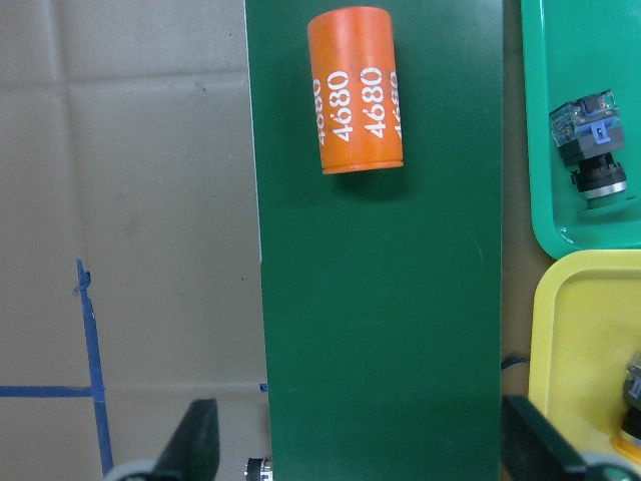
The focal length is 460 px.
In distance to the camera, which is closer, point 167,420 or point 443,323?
point 443,323

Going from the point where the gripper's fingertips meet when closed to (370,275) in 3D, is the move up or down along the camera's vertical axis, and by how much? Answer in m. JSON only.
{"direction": "up", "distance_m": 0.037}

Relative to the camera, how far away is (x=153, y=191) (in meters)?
0.363

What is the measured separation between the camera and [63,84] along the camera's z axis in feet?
1.168

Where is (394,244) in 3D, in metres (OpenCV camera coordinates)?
(0.041, 0.004, 0.284)

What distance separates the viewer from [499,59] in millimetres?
267

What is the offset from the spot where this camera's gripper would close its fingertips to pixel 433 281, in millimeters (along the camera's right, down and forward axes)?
(55, -33, 126)

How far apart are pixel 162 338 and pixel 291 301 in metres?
0.148

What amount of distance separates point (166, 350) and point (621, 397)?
36.4cm

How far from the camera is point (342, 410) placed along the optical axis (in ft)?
0.983

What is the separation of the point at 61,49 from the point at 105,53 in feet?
0.116

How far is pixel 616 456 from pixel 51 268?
48.0 centimetres

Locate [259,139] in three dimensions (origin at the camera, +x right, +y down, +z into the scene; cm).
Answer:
(-4.0, -5.9, 27.9)

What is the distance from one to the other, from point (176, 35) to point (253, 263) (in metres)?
0.181

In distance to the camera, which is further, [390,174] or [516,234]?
[516,234]

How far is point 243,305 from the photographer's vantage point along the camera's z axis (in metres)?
0.371

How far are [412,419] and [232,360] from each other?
6.09 inches

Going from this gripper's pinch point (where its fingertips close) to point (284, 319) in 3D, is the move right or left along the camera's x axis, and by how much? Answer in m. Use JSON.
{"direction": "left", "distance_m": 0.037}

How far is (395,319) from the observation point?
290mm

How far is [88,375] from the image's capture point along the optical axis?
0.387 metres

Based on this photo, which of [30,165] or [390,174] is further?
[30,165]

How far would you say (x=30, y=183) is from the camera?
0.368 m

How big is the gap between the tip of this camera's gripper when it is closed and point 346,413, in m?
0.150

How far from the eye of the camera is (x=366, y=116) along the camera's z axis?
0.242 meters

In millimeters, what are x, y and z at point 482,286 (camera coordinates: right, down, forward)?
(95, 30, 284)

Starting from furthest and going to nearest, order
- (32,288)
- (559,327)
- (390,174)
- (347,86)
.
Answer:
1. (32,288)
2. (559,327)
3. (390,174)
4. (347,86)

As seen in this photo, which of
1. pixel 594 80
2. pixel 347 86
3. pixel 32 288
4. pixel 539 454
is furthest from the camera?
pixel 32 288
